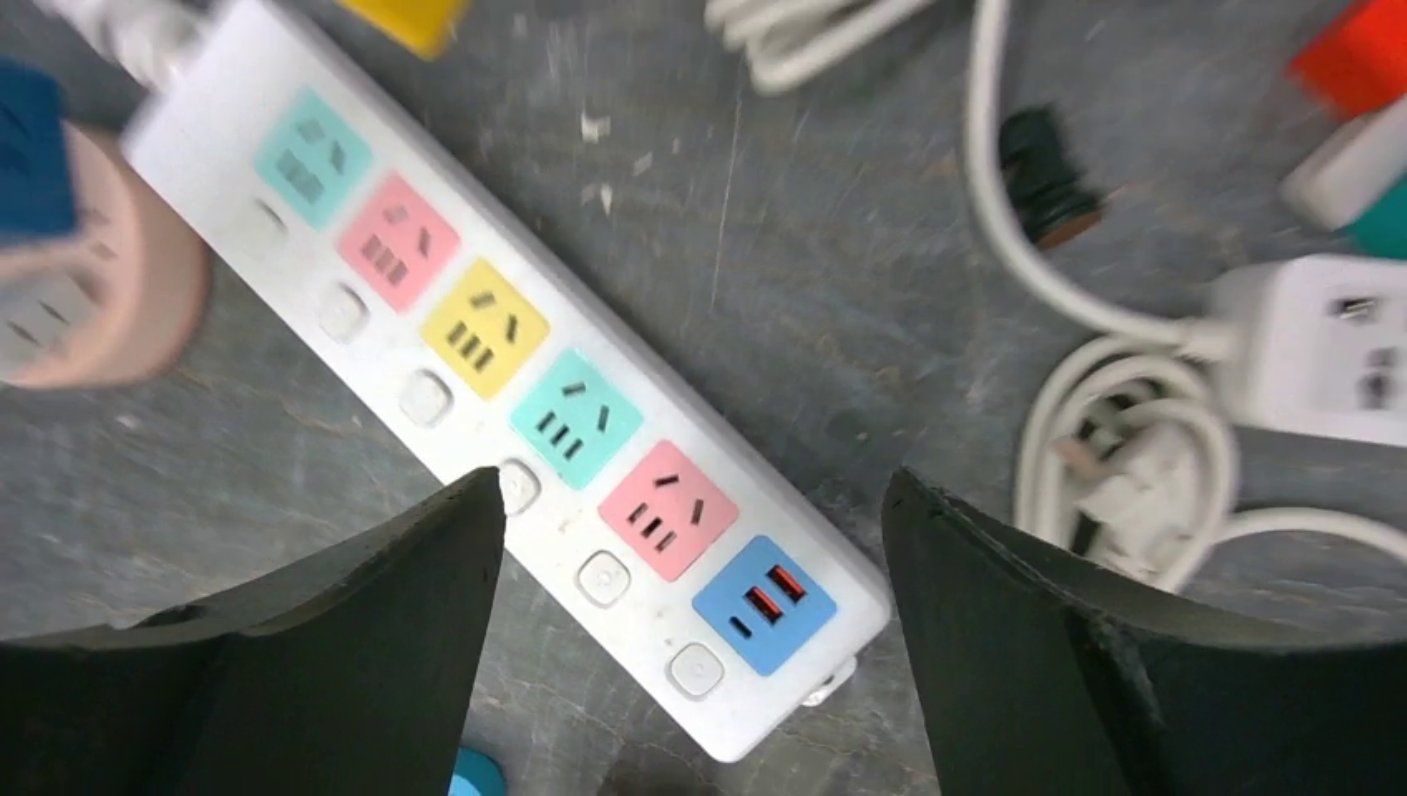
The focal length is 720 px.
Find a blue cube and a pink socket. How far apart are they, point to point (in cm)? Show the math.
Blue cube: pixel (37, 181), depth ≈ 24.2 cm
Pink socket: pixel (397, 244), depth ≈ 23.6 cm
Gap across the image ≈ 12.7 cm
Depth gap = 24.2 - 23.6 = 0.6 cm
Distance = √(gap across the image² + depth gap²) = √(12.7² + 0.6²) = 12.7 cm
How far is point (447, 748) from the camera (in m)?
0.115
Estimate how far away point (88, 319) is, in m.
0.251
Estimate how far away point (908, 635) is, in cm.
13.1
